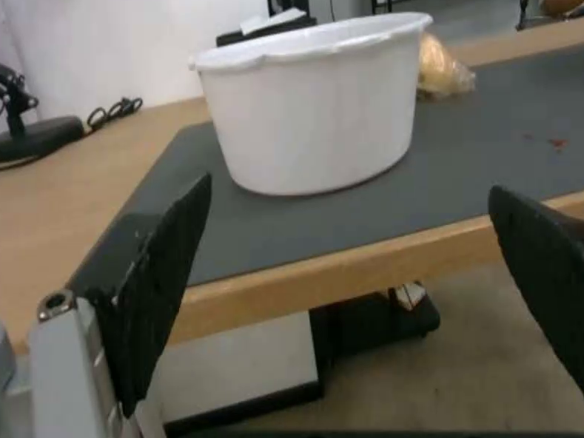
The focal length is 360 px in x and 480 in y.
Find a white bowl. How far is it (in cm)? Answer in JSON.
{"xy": [313, 106], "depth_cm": 27.5}
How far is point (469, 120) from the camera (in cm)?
41.1
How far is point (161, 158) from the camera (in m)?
0.472
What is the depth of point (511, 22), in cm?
313.7
